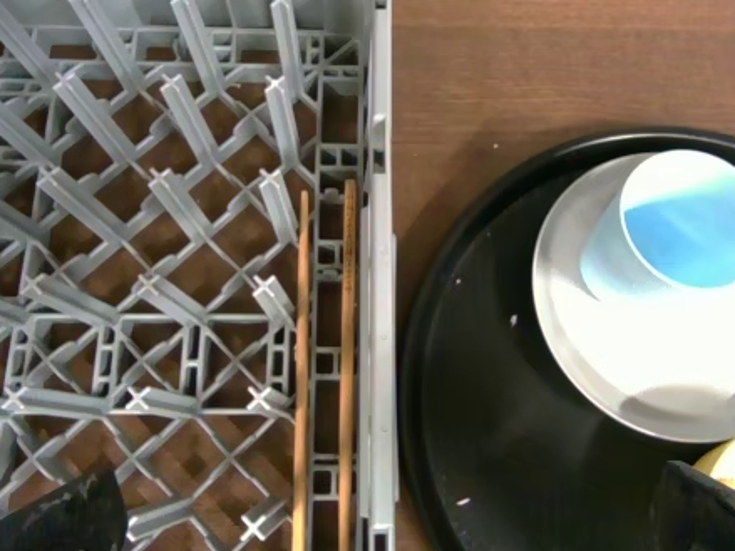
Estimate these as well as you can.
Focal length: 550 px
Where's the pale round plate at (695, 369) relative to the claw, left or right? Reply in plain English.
Right!
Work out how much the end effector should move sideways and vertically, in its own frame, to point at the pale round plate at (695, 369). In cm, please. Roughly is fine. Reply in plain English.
To center the pale round plate at (695, 369) on the tool axis, the gripper moves 19 centimeters to the right and 12 centimeters down.
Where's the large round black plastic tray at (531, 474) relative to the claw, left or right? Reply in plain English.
Right!
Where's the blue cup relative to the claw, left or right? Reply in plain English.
Right!
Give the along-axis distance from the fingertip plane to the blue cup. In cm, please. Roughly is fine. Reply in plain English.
22 centimeters along the approach axis.
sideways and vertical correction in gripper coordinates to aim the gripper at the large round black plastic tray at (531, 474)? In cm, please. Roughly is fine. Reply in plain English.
It's 8 centimeters to the right and 16 centimeters down.
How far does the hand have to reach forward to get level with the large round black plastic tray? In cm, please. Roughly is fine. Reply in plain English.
Roughly 18 centimeters.
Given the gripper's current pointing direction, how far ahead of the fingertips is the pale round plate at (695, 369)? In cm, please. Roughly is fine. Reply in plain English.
About 22 centimeters, forward only.
